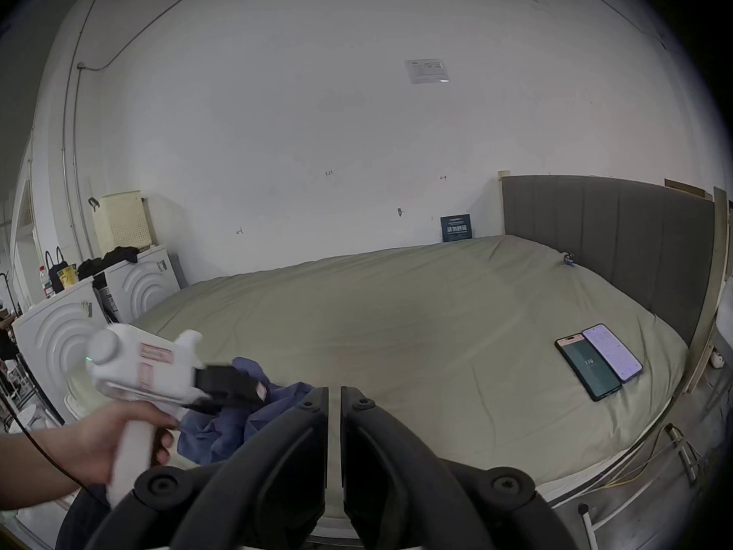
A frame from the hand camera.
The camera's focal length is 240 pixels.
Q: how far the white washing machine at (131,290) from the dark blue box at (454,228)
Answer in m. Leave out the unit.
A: 1.918
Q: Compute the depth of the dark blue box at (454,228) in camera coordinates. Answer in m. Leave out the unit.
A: 1.185
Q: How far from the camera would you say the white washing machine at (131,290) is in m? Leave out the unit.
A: 1.108
